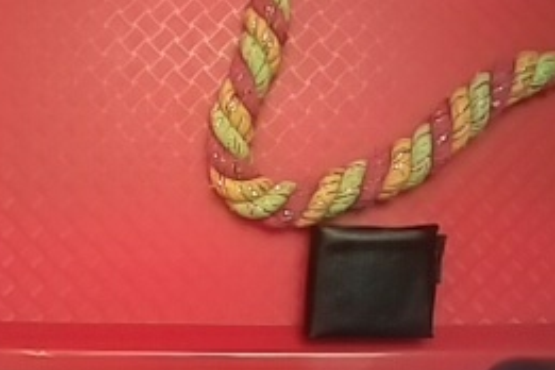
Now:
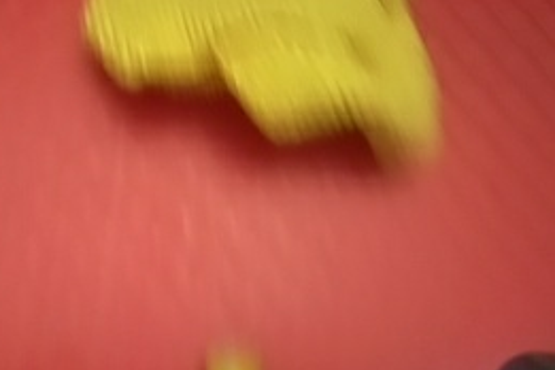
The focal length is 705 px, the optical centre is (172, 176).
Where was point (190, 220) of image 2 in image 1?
out of view
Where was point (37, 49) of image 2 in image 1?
out of view
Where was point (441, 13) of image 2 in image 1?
out of view
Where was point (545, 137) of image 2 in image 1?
out of view
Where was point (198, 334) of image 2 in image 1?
out of view
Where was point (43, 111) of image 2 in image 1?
out of view
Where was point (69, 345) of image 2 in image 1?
out of view
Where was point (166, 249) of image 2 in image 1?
out of view
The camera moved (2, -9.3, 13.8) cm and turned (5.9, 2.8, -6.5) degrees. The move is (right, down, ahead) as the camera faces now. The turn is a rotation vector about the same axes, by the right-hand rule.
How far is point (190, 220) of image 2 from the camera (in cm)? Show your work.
Same point in image 1: out of view, so can't triangulate
Estimated depth ~ 17.4 cm
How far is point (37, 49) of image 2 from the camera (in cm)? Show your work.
Same point in image 1: out of view, so can't triangulate
Estimated depth ~ 18.3 cm
